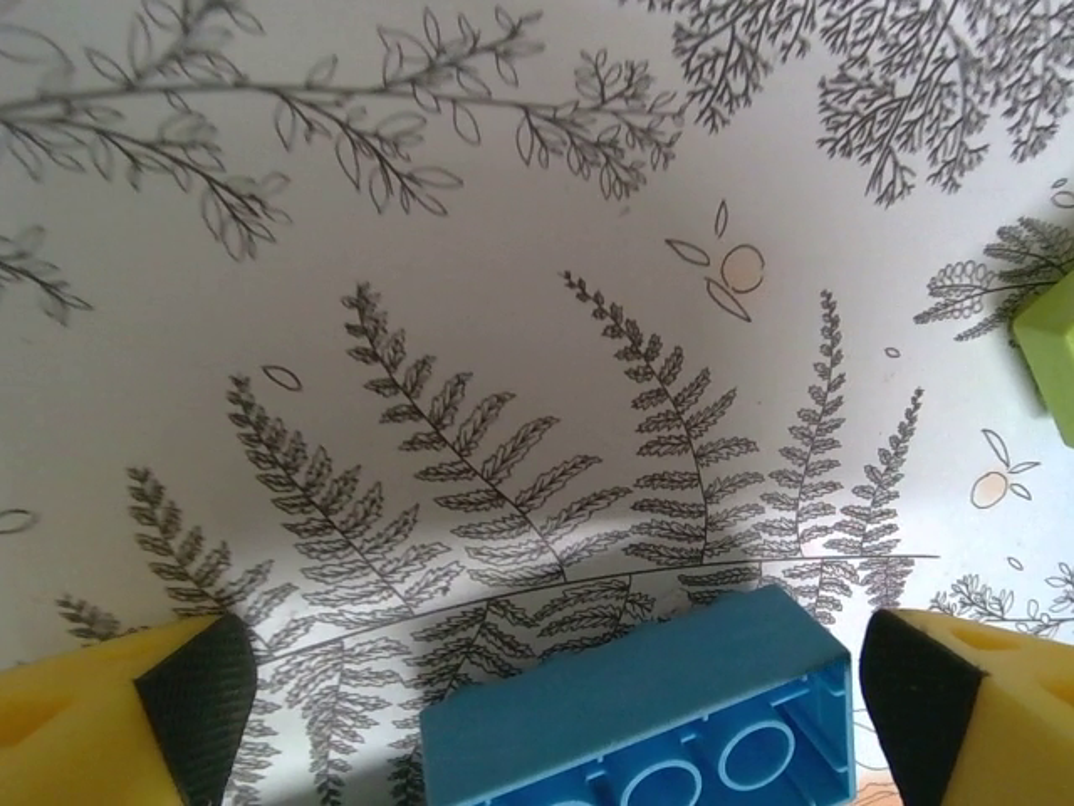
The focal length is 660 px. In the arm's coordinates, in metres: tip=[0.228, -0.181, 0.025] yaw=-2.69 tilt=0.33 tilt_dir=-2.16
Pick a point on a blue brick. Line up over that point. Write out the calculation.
Blue brick: at (646, 712)
Spot straight below the gripper: (530, 592)
Offset right in the image: about 0.012 m
Offset up in the image: about -0.011 m
Image right, in the arm's axes = (cos(yaw), sin(yaw)) = (cos(-2.69), sin(-2.69)) = (-0.900, -0.436)
Image up, in the arm's axes = (-sin(yaw), cos(yaw)) = (0.436, -0.900)
Move = offset right * image right + offset up * image up = 0.012 * (-0.900, -0.436) + (-0.011) * (0.436, -0.900) = (-0.016, 0.005) m
Goal = tip + move = (0.228, -0.181) + (-0.016, 0.005) = (0.212, -0.176) m
Distance to move = sqrt((-0.016)^2 + 0.005^2) = 0.017 m
Already lined up (within 0.02 m)? 0.017 < 0.02, so yes
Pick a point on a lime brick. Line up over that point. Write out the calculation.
Lime brick: at (1051, 355)
Spot straight below the gripper: (530, 592)
Offset right in the image: about 0.087 m
Offset up in the image: about 0.035 m
Image right, in the arm's axes = (cos(yaw), sin(yaw)) = (cos(-2.69), sin(-2.69)) = (-0.900, -0.436)
Image up, in the arm's axes = (-sin(yaw), cos(yaw)) = (0.436, -0.900)
Move = offset right * image right + offset up * image up = 0.087 * (-0.900, -0.436) + 0.035 * (0.436, -0.900) = (-0.063, -0.069) m
Goal = tip + move = (0.228, -0.181) + (-0.063, -0.069) = (0.165, -0.250) m
Distance to move = sqrt((-0.063)^2 + (-0.069)^2) = 0.093 m
Already lined up (within 0.02 m)? 0.093 >= 0.02, so no
